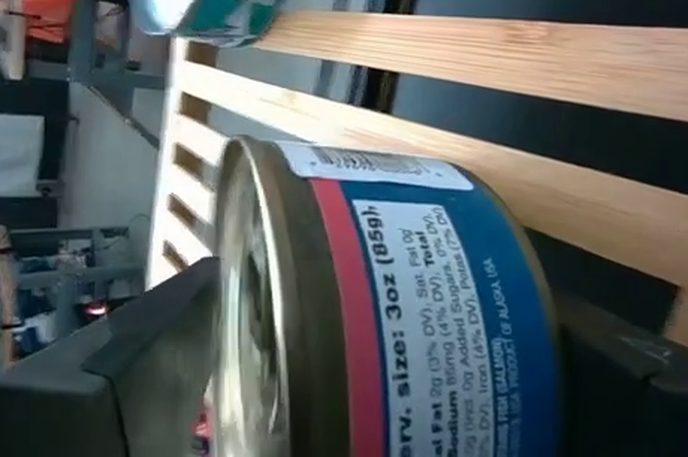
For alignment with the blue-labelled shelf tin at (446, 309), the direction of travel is right.
